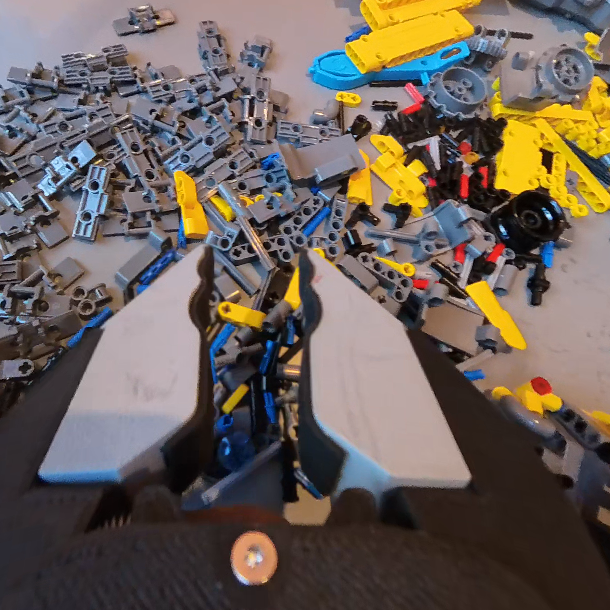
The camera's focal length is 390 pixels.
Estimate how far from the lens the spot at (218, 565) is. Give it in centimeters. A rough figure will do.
5 centimeters
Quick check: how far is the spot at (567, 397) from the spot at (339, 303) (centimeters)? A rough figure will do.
17 centimeters
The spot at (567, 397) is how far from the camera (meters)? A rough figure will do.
0.22 meters
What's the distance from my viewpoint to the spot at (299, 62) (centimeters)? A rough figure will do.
25 centimeters
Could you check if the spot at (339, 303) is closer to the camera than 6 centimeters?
No
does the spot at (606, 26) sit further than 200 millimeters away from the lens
Yes
